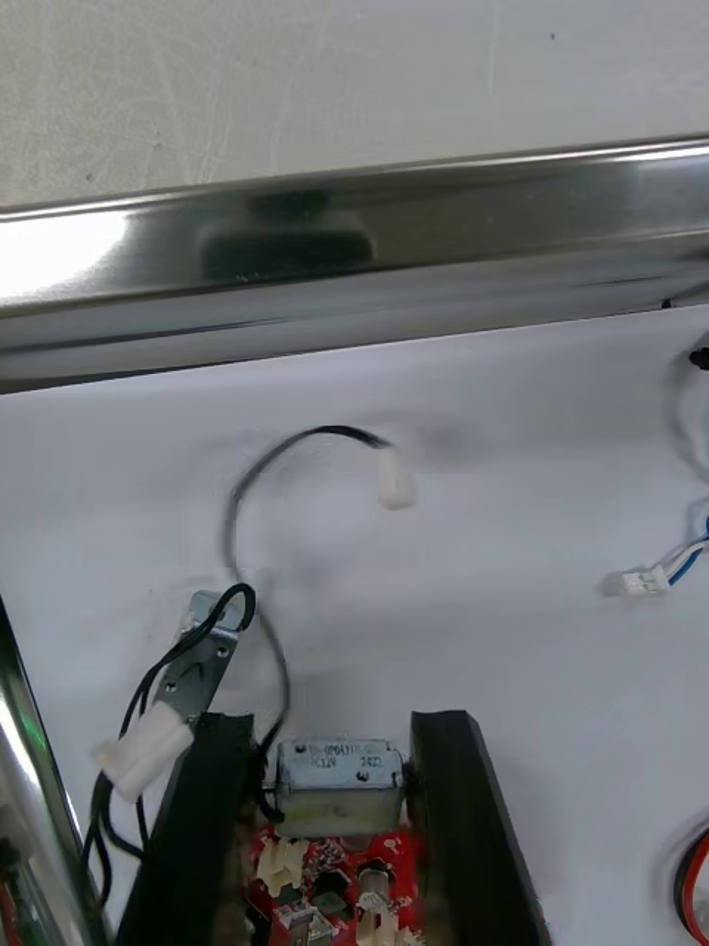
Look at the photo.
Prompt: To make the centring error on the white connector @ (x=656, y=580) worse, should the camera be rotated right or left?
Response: Left.

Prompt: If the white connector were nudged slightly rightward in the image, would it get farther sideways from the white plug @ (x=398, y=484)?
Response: Yes.

